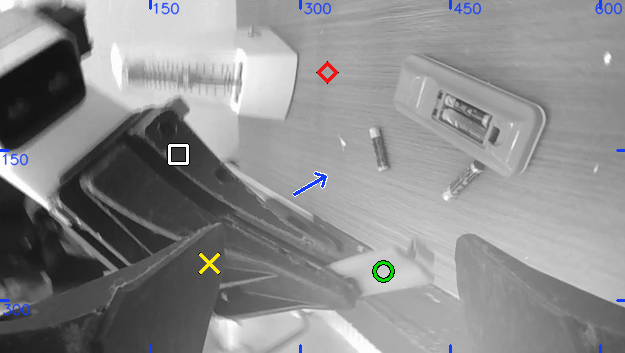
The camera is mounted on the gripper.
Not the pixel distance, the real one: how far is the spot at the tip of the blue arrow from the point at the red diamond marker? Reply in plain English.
I'd say 4.6 in.
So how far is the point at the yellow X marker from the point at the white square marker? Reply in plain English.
Roughly 3.0 in in a straight line.
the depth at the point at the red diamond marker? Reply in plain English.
About 19.0 in.
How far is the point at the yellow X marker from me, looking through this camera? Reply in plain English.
5.4 in from the camera.
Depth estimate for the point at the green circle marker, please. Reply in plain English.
It's 6.8 in away.
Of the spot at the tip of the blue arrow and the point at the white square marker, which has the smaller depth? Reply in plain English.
It's the point at the white square marker.
